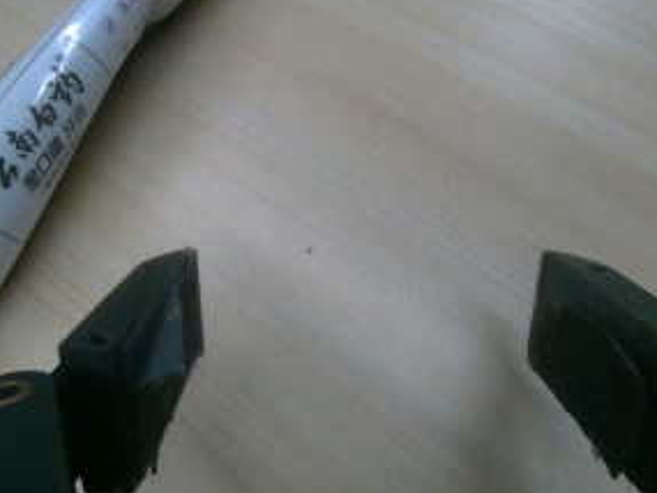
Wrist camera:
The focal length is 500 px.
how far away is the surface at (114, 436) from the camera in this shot The depth is 65mm.
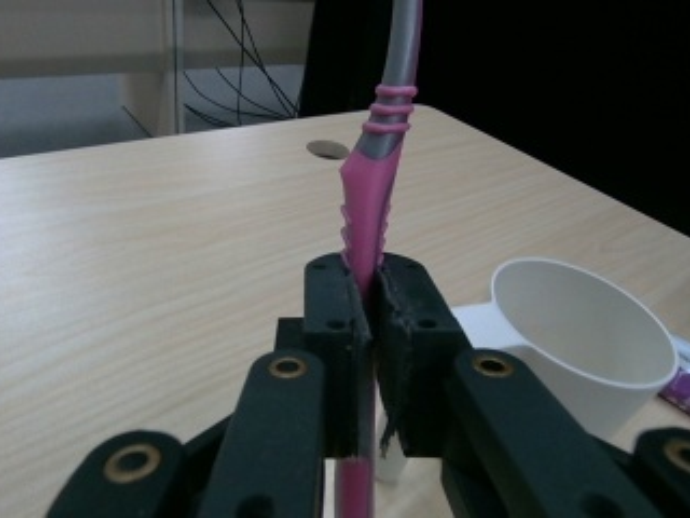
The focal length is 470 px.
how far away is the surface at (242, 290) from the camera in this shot The depth is 312mm.
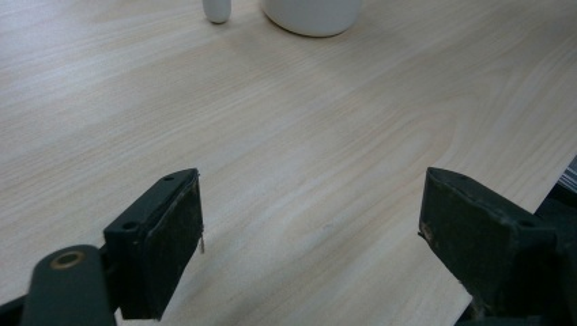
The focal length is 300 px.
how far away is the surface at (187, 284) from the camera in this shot The depth is 107mm.
